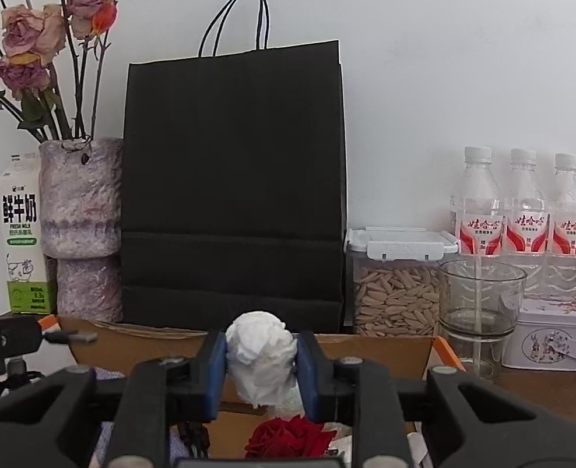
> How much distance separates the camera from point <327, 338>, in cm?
32.4 centimeters.
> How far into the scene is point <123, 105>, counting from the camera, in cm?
57.6 centimeters.
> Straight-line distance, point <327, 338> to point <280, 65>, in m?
0.276 meters.
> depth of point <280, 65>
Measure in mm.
426 millimeters.
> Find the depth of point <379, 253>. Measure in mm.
422 millimeters.
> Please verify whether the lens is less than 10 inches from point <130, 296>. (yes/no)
No.
